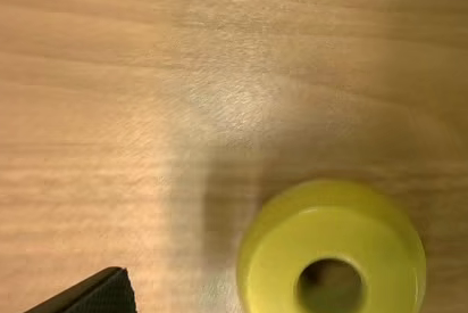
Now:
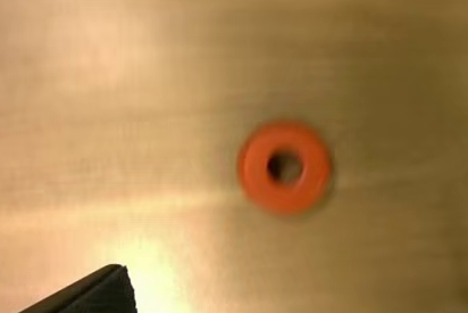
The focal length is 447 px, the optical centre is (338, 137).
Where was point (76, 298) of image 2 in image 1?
on the gripper
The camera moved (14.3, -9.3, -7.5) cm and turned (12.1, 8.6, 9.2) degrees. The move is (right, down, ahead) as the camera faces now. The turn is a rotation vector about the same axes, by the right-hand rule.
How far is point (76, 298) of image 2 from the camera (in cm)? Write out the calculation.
In image 1: it moves with the camera, so can't triangulate
Depth by eye ≈ 7.0 cm
